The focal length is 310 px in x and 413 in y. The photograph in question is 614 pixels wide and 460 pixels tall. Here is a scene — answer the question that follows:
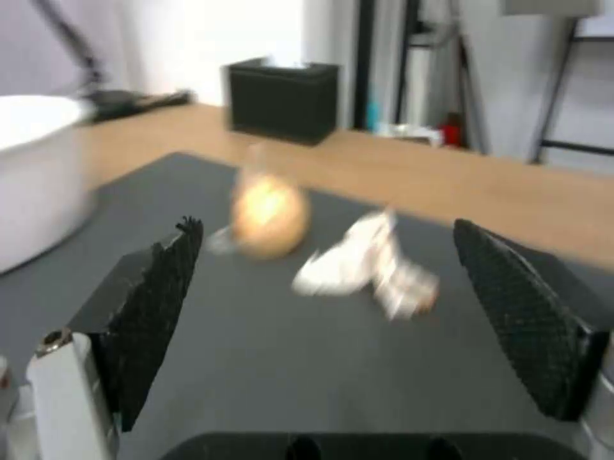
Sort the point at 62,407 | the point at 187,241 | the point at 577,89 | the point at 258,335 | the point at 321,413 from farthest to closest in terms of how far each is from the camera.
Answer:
the point at 577,89 → the point at 258,335 → the point at 321,413 → the point at 187,241 → the point at 62,407

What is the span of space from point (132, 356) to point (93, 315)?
0.012m

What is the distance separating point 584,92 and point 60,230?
285.9cm

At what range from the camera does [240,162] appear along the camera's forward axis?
51.4 centimetres

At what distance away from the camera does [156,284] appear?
9.2 centimetres

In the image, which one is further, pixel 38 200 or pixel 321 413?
pixel 38 200

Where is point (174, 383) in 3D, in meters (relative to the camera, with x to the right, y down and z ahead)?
(-0.094, 0.083, 0.222)

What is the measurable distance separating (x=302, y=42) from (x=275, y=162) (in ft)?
0.810

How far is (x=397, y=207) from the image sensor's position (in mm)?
403

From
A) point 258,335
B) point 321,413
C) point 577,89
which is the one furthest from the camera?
point 577,89

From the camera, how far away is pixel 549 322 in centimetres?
7.9

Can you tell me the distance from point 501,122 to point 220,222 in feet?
8.720

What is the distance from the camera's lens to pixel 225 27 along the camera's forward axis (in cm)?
70.8

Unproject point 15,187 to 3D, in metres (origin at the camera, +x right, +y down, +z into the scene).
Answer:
(-0.260, -0.027, 0.277)

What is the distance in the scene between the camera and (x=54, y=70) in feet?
3.182

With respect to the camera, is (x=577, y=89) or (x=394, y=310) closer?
(x=394, y=310)

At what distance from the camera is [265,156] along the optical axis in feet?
1.755

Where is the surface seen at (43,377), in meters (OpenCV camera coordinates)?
(-0.053, 0.023, 0.063)

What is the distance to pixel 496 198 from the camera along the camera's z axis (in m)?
0.424

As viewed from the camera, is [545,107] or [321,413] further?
[545,107]

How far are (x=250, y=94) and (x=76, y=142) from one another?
310 millimetres

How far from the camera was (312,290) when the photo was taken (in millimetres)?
289

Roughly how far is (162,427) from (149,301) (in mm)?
146
